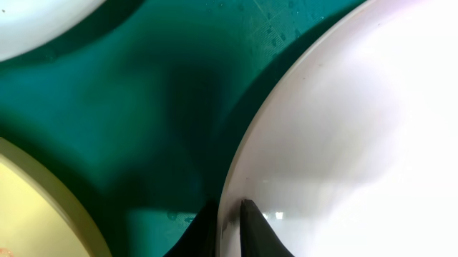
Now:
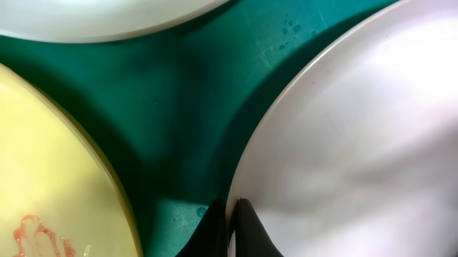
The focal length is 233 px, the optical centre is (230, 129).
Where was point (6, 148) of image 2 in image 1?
out of view
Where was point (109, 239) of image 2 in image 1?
out of view
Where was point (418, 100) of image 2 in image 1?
[371, 55]
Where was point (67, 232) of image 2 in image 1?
out of view
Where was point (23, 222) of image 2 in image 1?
out of view
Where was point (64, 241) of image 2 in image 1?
out of view
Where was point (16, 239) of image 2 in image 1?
out of view
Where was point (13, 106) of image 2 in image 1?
out of view
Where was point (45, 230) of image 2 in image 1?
out of view
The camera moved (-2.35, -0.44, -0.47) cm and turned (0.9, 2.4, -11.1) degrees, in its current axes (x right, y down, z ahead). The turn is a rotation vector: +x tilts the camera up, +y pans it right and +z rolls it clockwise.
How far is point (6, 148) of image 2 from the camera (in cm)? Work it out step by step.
Same point in image 1: out of view, so can't triangulate
Depth by eye ≈ 8.8 cm
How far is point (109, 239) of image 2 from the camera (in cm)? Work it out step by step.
Same point in image 1: out of view, so can't triangulate
Depth by eye ≈ 9.8 cm
